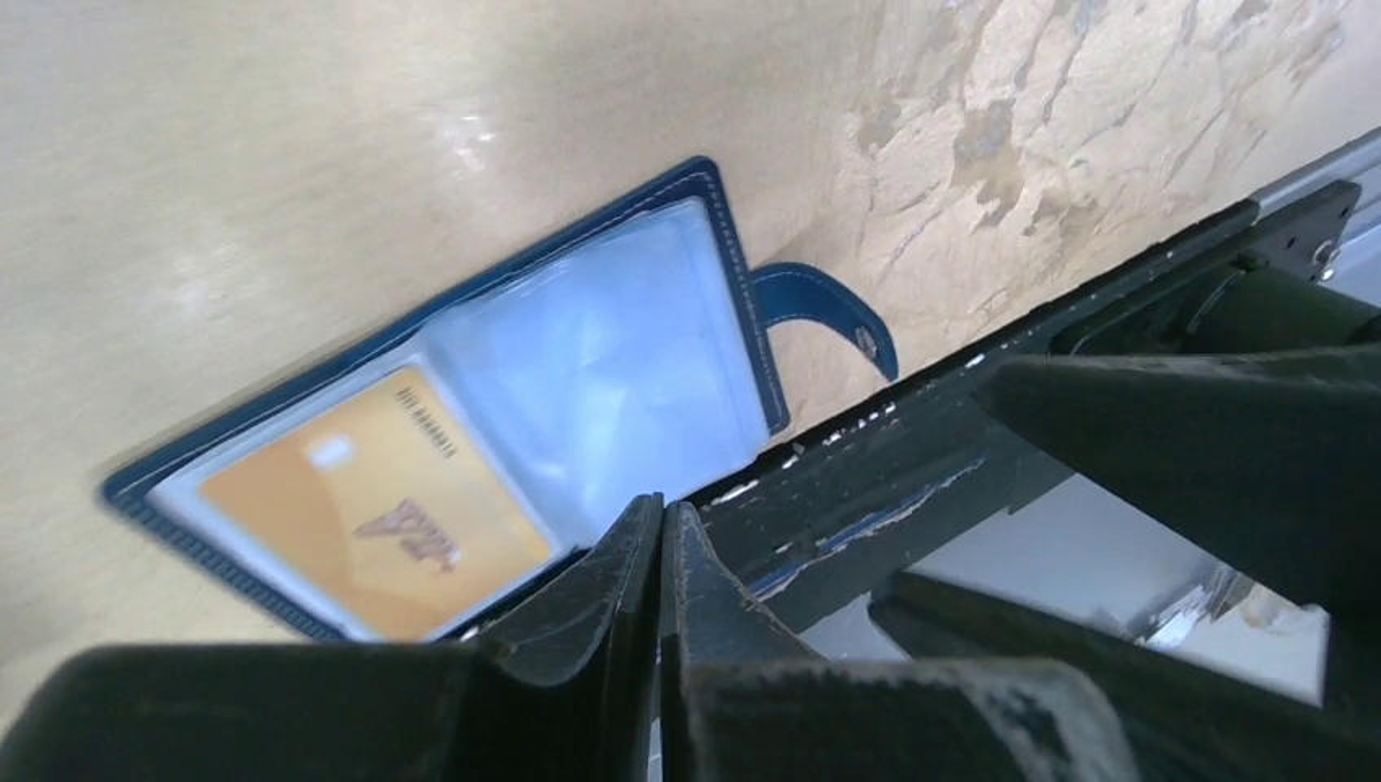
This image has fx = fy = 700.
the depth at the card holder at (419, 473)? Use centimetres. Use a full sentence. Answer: From the viewpoint of this photo, the card holder at (419, 473) is 18.0 centimeters away.
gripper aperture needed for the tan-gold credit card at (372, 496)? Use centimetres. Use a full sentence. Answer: Width-wise, the tan-gold credit card at (372, 496) comes in at 5.5 centimeters.
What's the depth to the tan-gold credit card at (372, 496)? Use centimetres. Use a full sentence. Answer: In this image, the depth of the tan-gold credit card at (372, 496) is roughly 17.7 centimeters.
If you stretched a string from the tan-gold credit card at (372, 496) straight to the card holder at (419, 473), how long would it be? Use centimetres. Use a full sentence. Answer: The tan-gold credit card at (372, 496) and the card holder at (419, 473) sit about 1.3 centimeters from each other.
